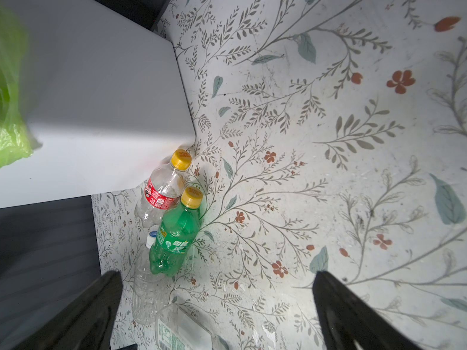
Express the green bottle's location in a fingertip-centered frame whose axes match the camera (x right, y down, z forward). Units: metres.
(-0.058, 0.038, 0.199)
Tell me the x, y and z of the red label as seen from the camera, in metres, with x right, y down, z forward.
(-0.094, 0.051, 0.324)
